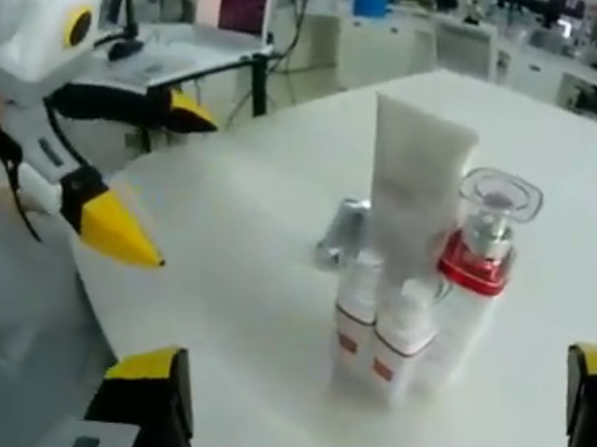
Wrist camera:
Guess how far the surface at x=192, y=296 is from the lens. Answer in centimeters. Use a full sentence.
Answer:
Seen from the camera, the surface at x=192, y=296 lies at a depth of 30.7 cm.
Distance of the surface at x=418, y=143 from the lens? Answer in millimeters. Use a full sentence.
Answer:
Relative to the camera, the surface at x=418, y=143 sits at a depth of 158 mm.
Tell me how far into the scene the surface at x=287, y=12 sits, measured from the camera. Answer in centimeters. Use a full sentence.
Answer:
The distance between the lens and the surface at x=287, y=12 is 316.0 cm.
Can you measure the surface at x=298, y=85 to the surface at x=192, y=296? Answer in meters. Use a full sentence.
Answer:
The segment joining the surface at x=298, y=85 and the surface at x=192, y=296 has a length of 3.180 m.
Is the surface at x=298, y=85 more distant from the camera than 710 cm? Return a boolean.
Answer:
False
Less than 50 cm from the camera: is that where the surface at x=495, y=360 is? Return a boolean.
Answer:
True
